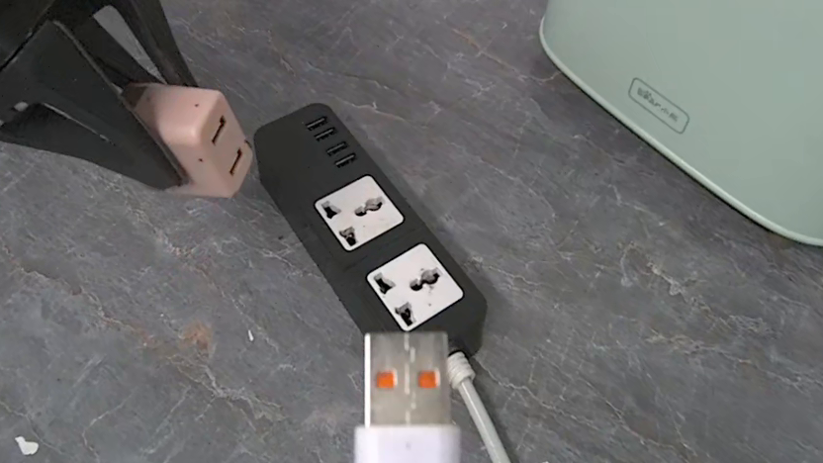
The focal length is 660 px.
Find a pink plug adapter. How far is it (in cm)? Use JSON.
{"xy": [190, 120], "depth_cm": 25.5}
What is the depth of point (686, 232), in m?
0.373
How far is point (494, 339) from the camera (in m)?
0.331
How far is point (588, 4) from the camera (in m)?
0.385
